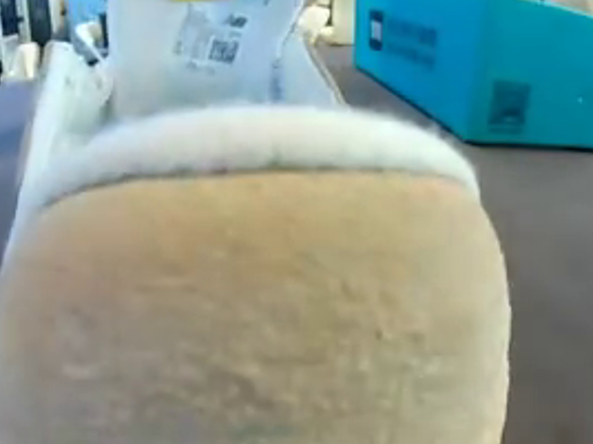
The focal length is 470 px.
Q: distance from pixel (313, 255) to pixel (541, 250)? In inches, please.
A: The estimated distance from pixel (541, 250) to pixel (313, 255) is 9.4 in.
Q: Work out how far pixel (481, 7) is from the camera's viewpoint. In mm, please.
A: From the lens, pixel (481, 7) is about 338 mm away.
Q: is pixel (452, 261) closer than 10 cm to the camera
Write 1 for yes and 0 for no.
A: 1
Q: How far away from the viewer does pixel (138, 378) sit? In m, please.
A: The distance from the camera to pixel (138, 378) is 0.048 m.
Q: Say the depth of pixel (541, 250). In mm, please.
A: Pixel (541, 250) lies at roughly 244 mm from the camera.
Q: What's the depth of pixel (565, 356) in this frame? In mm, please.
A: The range from the camera to pixel (565, 356) is 171 mm.
